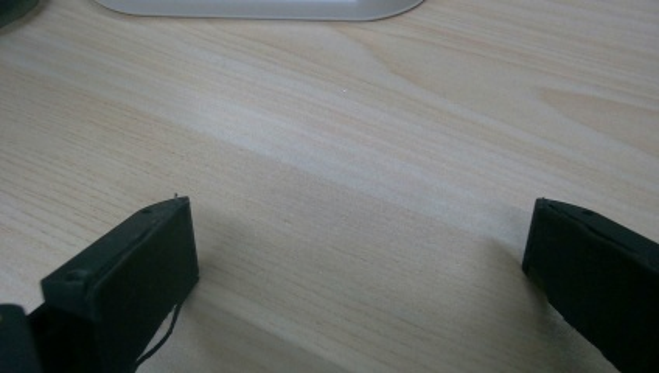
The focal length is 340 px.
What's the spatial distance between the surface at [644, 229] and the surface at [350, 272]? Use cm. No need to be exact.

About 9cm, straight-line.

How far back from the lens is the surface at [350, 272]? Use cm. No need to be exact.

10cm from the camera.

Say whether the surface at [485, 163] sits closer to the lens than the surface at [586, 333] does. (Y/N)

N

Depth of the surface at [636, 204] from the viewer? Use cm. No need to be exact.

Estimated at 11cm.

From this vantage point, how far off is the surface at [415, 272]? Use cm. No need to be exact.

Maybe 10cm.

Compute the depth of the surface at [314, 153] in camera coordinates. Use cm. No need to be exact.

Looks like 12cm.

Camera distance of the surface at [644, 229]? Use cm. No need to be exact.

Looks like 10cm.

